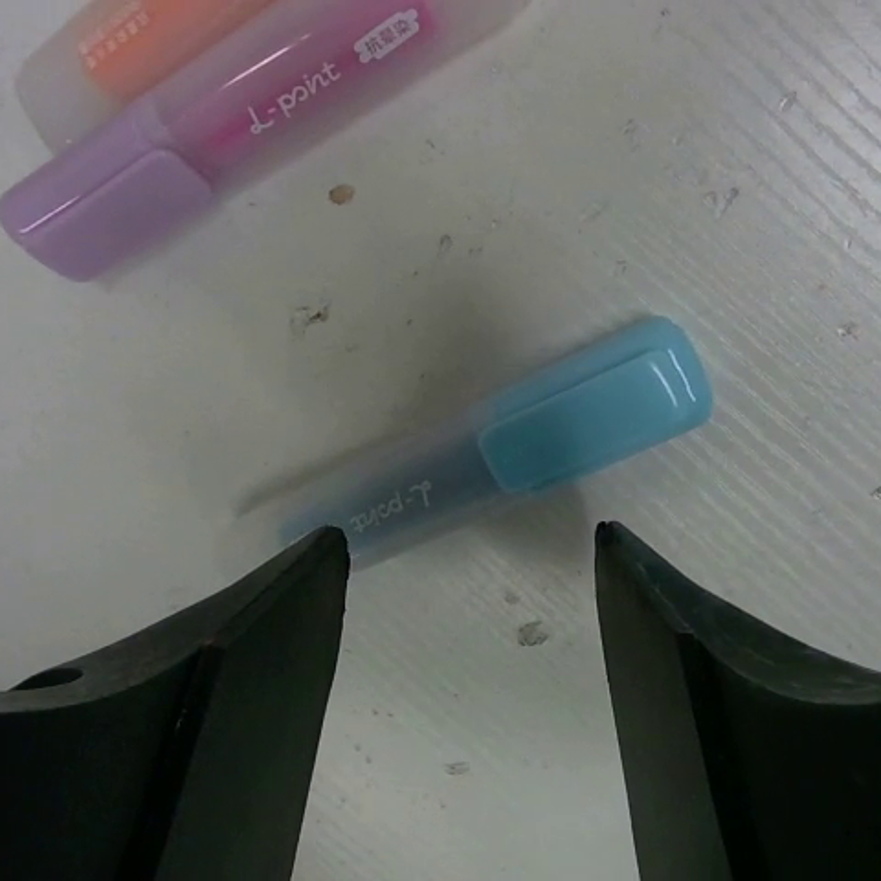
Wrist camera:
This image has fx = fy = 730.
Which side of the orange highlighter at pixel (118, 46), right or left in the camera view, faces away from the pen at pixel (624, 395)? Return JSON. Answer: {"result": "left"}
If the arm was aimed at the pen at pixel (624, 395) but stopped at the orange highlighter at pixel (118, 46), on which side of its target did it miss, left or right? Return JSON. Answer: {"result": "left"}
